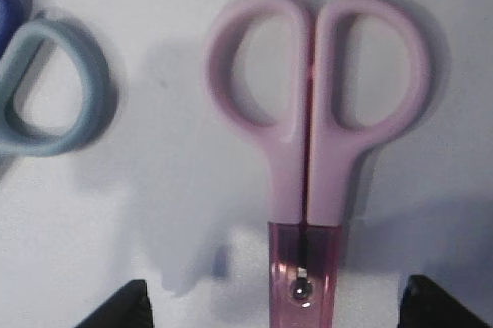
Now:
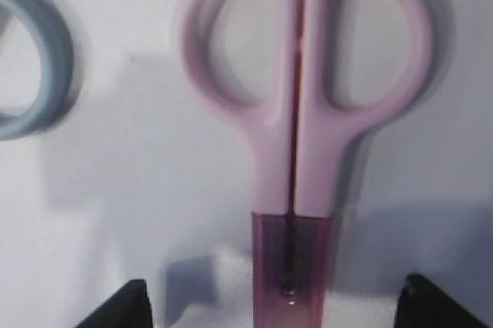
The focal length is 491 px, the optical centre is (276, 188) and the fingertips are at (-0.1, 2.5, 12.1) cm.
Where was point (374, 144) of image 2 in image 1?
[379, 159]
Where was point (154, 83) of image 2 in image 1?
[181, 107]
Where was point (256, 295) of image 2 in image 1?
[272, 296]
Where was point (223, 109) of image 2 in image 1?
[243, 130]
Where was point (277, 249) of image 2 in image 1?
[291, 254]
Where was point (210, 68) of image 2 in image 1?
[232, 94]
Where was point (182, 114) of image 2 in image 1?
[206, 134]
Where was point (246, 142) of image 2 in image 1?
[264, 159]
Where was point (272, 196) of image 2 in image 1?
[287, 206]
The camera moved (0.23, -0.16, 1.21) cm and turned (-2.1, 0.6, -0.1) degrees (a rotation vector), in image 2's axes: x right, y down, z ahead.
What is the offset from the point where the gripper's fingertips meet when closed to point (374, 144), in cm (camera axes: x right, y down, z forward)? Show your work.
Same point in image 1: (379, 159)
Lens distortion: small
Corrected for the turn = (379, 159) rotated by (2.1, -0.6, 0.1) degrees = (374, 141)
Parallax in y = 141 - 144 = -3 px, too small to triangulate
Estimated depth ≈ 10.9 cm
Right of the camera = (x - centre x) * depth / focal length = (374 - 276) * 10.9 / 491 = 2.2 cm
Down from the camera = (y - centre y) * depth / focal length = (144 - 188) * 10.9 / 491 = -1.0 cm
Offset = (right, down, depth) - fingertips = (2.2, -1.0, 10.9) - (-0.1, 2.5, 12.1) = (2.3, -3.5, -1.2) cm
If I closed now, would that point be between the fingertips? no
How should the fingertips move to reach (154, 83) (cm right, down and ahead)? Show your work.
Same point in image 1: (181, 107)
Lens distortion: small
Corrected for the turn = (181, 107) rotated by (2.1, -0.6, 0.1) degrees = (175, 88)
Parallax in x = 175 - 154 = 21 px
Pixels from centre = 175 - 276 = -101 px
Depth = (focal length * move right - pixels from centre * move ahead) / parallax = (491 * 0.23 - (-101) * 1.21) / 21 = (112.93 - (-122.21)) / 21 = 235.14 / 21 = 11.2 cm
Right of the camera = (x - centre x) * depth / focal length = (154 - 276) * 11.2 / 491 = -2.8 cm
Down from the camera = (y - centre y) * depth / focal length = (83 - 188) * 11.2 / 491 = -2.4 cm
Offset = (right, down, depth) - fingertips = (-2.8, -2.4, 11.2) - (-0.1, 2.5, 12.1) = (-2.7, -4.9, -0.9) cm
If I closed now, would that point be between the fingertips? no
